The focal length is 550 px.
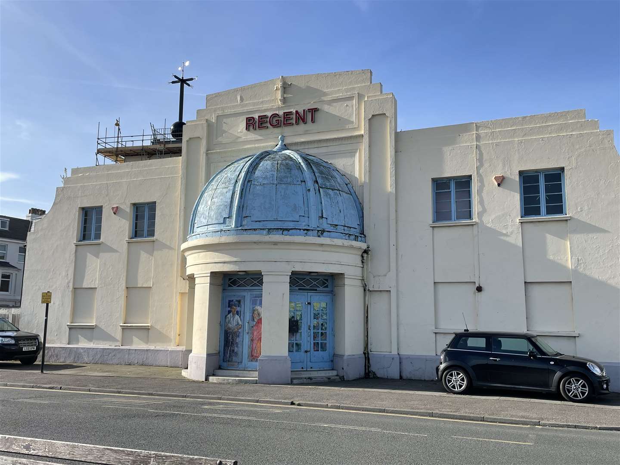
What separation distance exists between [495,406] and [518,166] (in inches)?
311

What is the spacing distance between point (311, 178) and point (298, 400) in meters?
7.12

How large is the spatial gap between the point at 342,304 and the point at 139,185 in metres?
10.4

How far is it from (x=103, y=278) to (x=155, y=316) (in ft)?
9.90

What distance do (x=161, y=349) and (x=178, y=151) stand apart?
1163 centimetres

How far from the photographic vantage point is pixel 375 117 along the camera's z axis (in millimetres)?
18547

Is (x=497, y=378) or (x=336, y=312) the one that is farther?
(x=336, y=312)

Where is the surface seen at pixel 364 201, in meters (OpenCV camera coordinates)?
(1.81, -1.05, 18.28)

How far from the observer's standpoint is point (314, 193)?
16.9 meters

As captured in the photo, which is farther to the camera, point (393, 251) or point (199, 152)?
point (199, 152)

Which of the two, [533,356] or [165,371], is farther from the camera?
[165,371]

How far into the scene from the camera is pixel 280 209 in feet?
54.1

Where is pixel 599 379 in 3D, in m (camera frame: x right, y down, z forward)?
(6.59, 3.35, 12.39)

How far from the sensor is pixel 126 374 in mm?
17922

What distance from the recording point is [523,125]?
665 inches

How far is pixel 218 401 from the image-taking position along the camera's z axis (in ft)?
42.4

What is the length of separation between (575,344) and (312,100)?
1167cm

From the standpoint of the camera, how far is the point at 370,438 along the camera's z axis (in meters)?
8.42

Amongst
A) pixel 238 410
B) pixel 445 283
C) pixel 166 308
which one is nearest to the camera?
pixel 238 410

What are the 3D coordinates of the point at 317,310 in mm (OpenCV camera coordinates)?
(248, 2437, 17000)

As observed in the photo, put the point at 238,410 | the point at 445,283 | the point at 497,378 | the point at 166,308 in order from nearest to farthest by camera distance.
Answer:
1. the point at 238,410
2. the point at 497,378
3. the point at 445,283
4. the point at 166,308

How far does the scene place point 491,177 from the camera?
1695 cm

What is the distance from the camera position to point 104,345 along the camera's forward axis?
21.4 metres
